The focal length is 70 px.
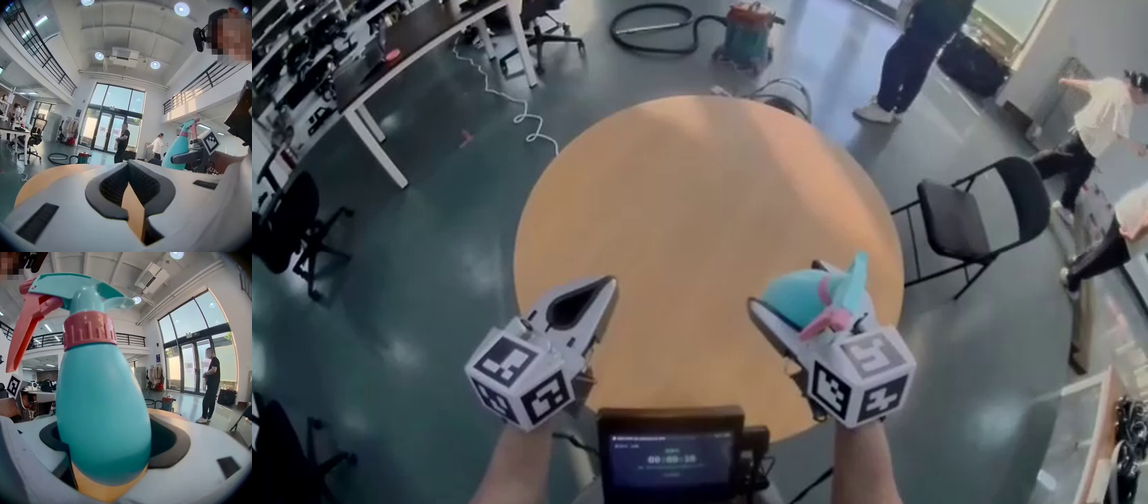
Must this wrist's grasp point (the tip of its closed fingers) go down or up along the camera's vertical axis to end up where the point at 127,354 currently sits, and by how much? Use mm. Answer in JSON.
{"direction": "up", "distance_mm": 1601}

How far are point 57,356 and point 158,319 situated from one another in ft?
21.458

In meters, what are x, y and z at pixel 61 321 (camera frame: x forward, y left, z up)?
(3.459, 4.654, 4.346)

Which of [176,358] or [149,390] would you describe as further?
[149,390]

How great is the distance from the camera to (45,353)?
7.066 ft

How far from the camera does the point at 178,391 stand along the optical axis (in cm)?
351.6

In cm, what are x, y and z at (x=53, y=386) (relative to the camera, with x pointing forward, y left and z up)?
(558.5, 754.7, -95.3)

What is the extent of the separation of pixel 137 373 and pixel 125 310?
4.433 meters

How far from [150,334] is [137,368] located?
7.849ft

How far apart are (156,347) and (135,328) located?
202.9 centimetres

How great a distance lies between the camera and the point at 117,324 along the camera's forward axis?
405.5 centimetres

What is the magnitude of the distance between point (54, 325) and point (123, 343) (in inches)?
233.44

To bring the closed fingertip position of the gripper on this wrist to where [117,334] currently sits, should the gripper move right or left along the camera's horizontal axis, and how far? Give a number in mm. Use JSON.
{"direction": "left", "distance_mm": 411}

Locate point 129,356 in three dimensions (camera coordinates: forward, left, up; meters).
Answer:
(6.010, -0.326, 1.746)

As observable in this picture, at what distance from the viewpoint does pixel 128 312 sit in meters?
4.127

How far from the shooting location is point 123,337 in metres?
4.167

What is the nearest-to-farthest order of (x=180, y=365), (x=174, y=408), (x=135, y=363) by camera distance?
(x=174, y=408)
(x=180, y=365)
(x=135, y=363)

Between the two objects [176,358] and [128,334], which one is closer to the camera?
[176,358]

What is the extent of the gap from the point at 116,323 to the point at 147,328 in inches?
80.12

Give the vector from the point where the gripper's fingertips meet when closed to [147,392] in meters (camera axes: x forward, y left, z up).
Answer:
(4.111, -1.279, -0.738)

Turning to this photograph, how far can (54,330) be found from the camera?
13.061 feet

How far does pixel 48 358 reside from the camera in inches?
114.70

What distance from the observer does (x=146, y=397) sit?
11.041 ft

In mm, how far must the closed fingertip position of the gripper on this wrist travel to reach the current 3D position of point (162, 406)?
2300

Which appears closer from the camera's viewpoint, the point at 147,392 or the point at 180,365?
the point at 180,365

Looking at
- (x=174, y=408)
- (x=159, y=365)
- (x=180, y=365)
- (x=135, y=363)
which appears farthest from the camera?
(x=135, y=363)

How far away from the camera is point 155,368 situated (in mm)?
4032
